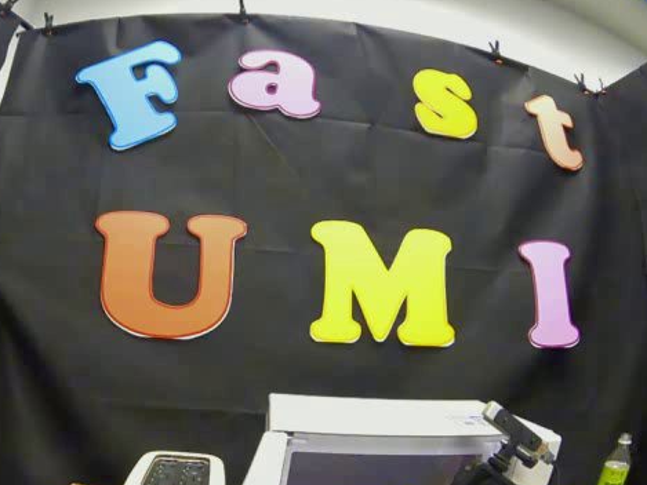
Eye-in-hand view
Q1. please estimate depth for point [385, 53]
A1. It's about 116.2 centimeters away.

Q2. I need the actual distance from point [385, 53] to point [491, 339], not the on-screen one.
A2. roughly 87.3 centimeters

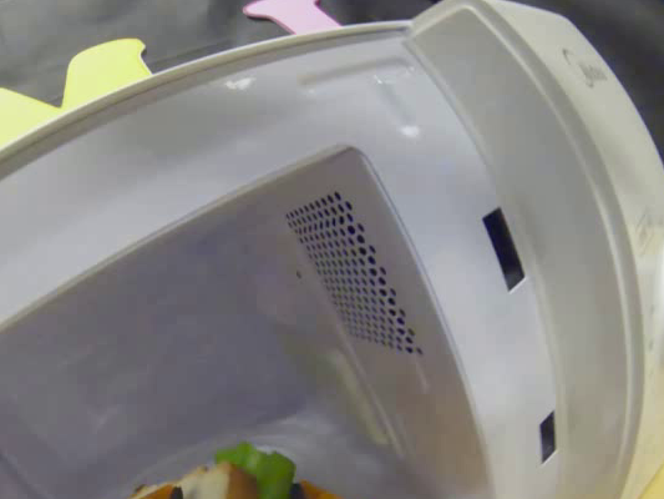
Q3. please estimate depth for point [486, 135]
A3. It's about 9.9 centimeters away.

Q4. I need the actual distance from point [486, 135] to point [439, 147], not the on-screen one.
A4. roughly 1.6 centimeters

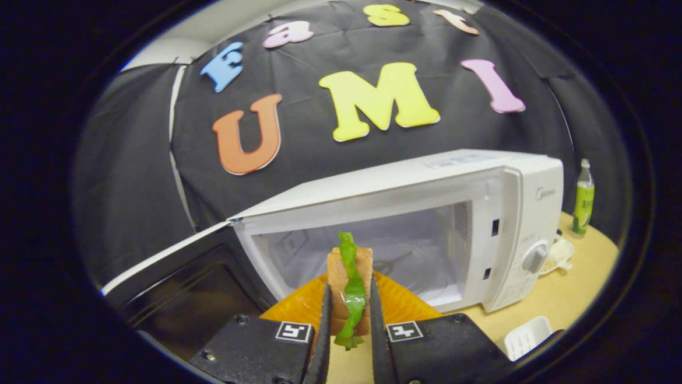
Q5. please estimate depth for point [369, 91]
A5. It's about 53.6 centimeters away.

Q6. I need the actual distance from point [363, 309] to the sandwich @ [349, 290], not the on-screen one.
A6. roughly 1.7 centimeters

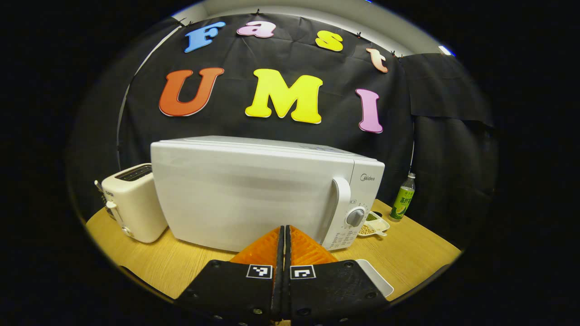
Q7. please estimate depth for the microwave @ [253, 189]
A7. It's about 18.7 centimeters away.

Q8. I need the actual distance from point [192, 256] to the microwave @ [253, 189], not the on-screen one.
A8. roughly 21.8 centimeters

